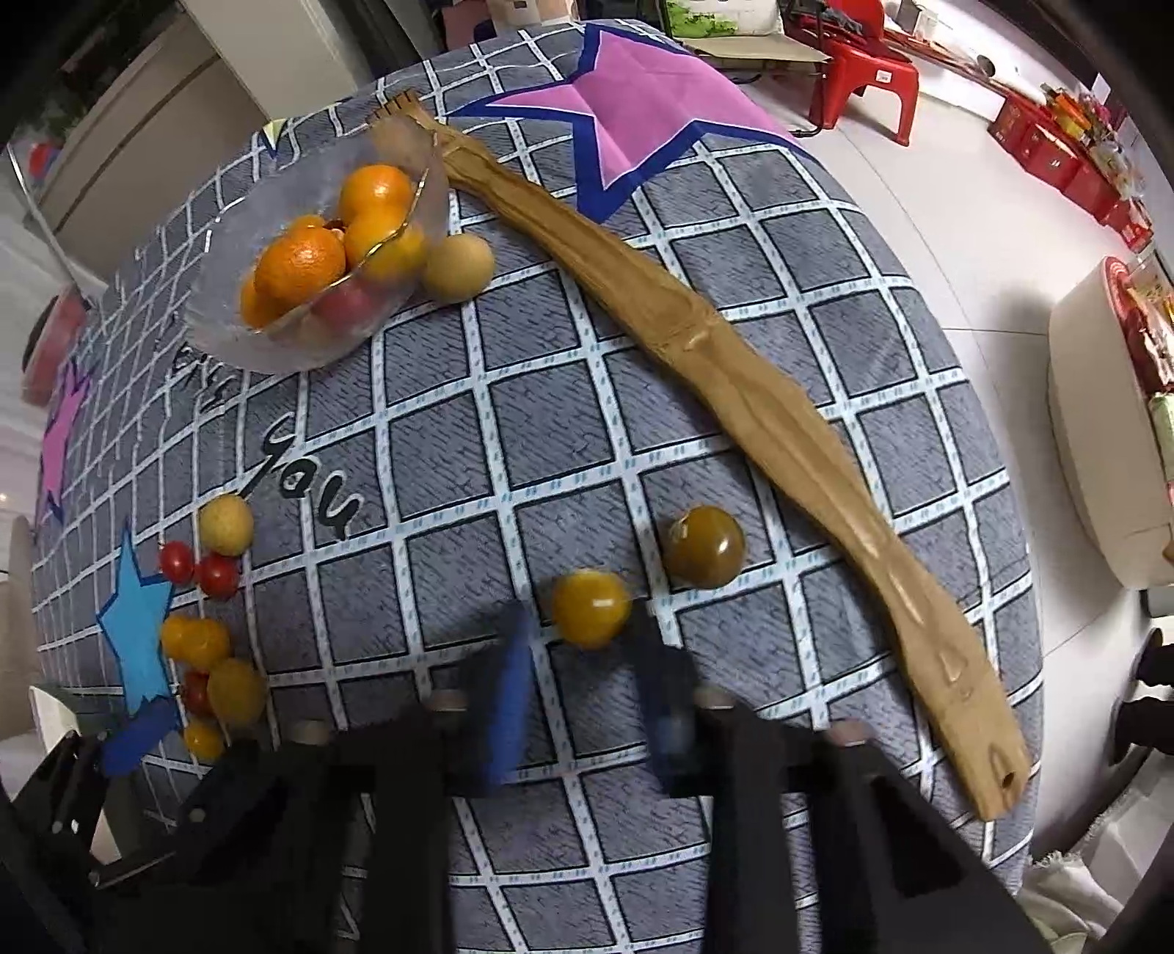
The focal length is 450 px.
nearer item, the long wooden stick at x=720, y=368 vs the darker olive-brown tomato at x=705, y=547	darker olive-brown tomato
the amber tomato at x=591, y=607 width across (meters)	0.021
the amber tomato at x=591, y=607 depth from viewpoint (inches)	4.4
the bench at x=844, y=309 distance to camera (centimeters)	13.3
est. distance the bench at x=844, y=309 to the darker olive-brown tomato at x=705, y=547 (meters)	0.107
